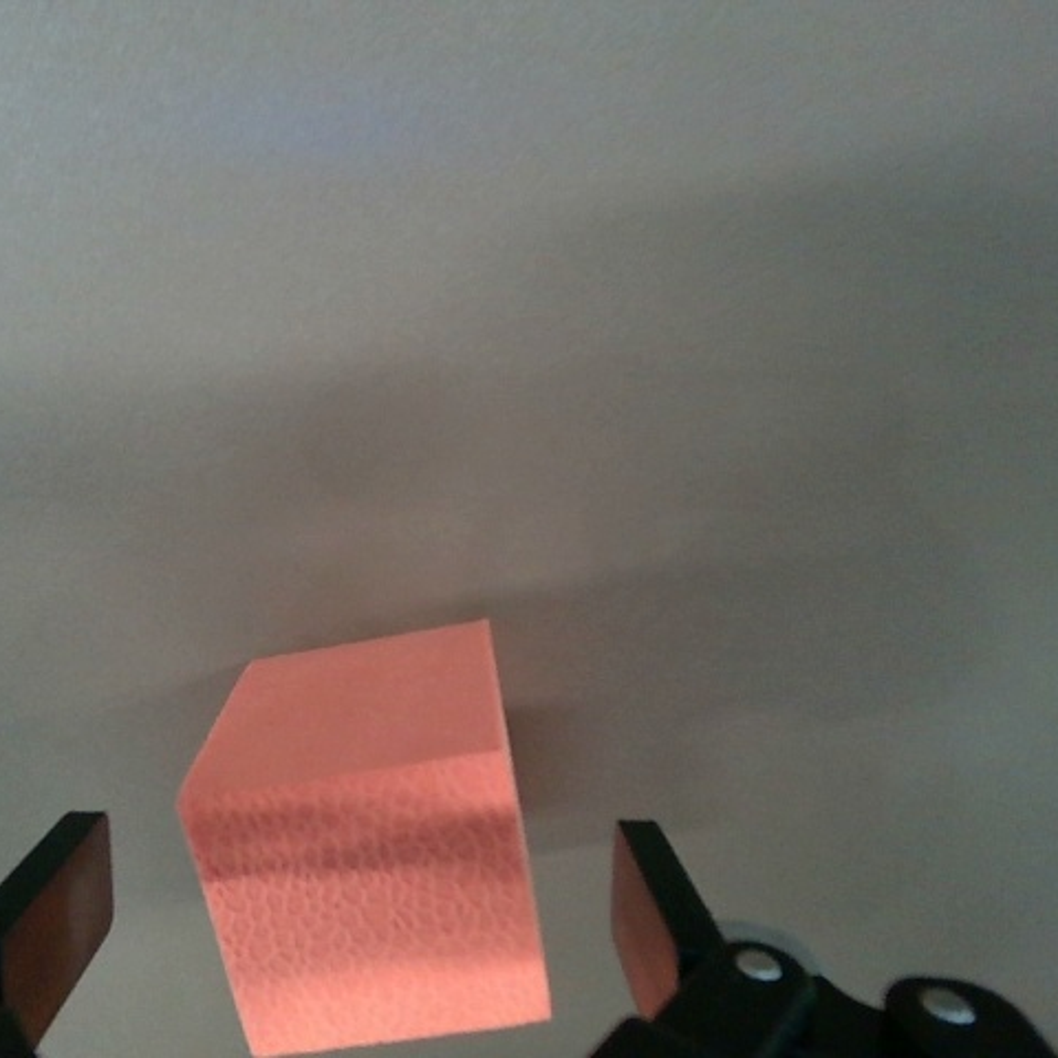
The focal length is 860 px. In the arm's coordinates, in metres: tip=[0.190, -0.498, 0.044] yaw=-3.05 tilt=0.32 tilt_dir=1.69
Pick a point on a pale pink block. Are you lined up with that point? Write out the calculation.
Pale pink block: pixel (349, 799)
Where the gripper would land: (363, 861)
Error right in the image ≈ -0.001 m
Error up in the image ≈ 0.025 m
Image right, in the arm's axes = (cos(yaw), sin(yaw)) = (cos(-3.05), sin(-3.05)) = (-0.996, -0.091)
Image up, in the arm's axes = (-sin(yaw), cos(yaw)) = (0.091, -0.996)
Move = error right · image right + error up · image up = -0.001 · (-0.996, -0.091) + 0.025 · (0.091, -0.996) = (0.003, -0.025) m
New position = tip + move = (0.190, -0.498) + (0.003, -0.025) = (0.193, -0.523) m
Length of the move = √(0.003² + (-0.025)²) = 0.025 m
Lined up (within 0.02 m)? 0.025 ≥ 0.02, so no
